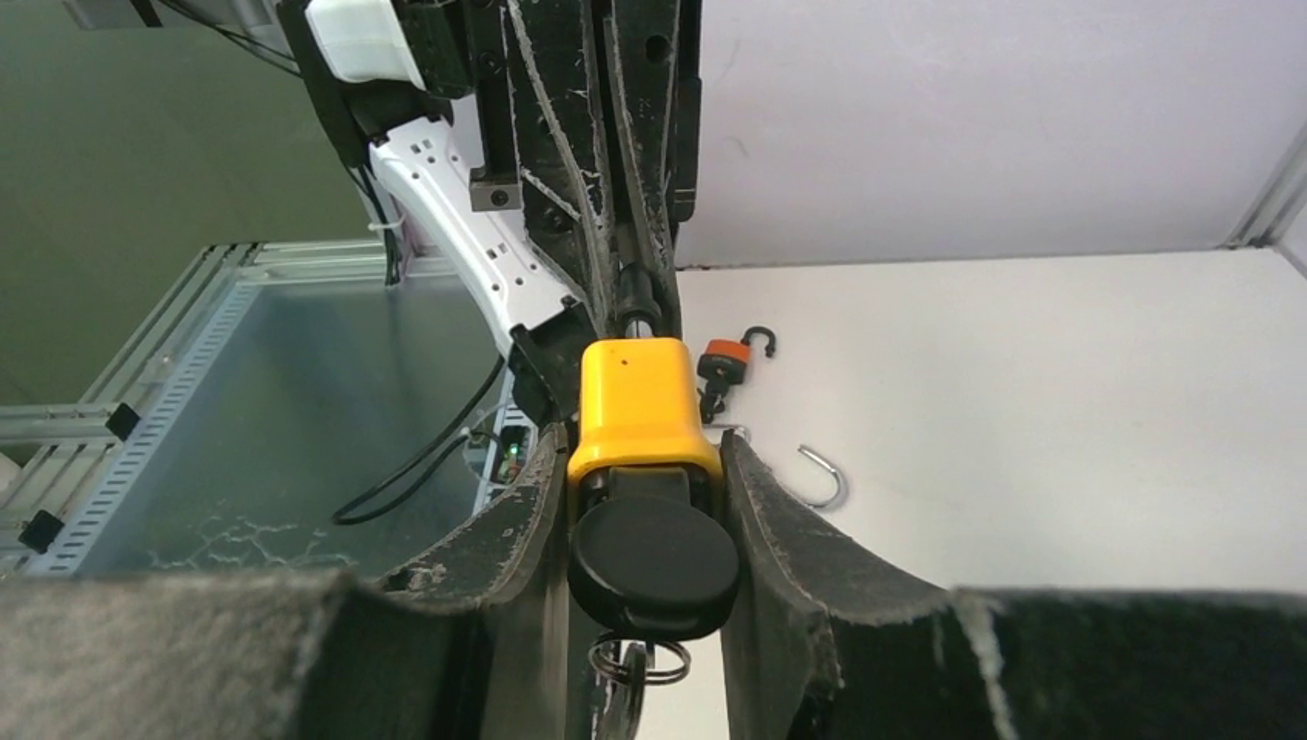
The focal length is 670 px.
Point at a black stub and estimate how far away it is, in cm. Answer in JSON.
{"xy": [655, 561], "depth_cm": 8.9}
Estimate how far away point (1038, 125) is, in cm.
70.1
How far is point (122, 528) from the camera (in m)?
0.576
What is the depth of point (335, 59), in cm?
45.3
